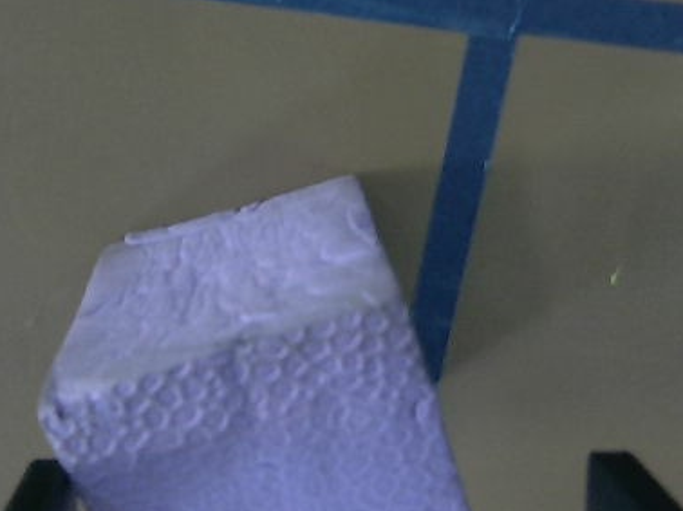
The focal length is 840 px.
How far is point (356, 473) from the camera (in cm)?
13.0
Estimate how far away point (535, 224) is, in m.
0.182
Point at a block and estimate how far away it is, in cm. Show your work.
Position in the image: (241, 407)
Opposite edges: (75, 483), (428, 383)
Size in the image = √((428 − 75)² + (483 − 383)²) = 367 px
Actual size ≈ 5.7 cm
Depth = focal length × actual size ÷ size in the image = 840 × 5.7 ÷ 367 = 13.0 cm
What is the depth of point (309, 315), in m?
0.125
